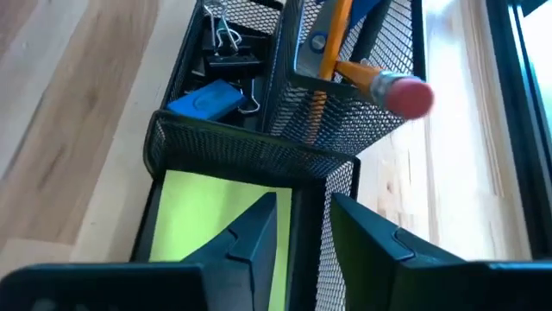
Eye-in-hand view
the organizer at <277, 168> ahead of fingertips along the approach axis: 5 centimeters.
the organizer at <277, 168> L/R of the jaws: Left.
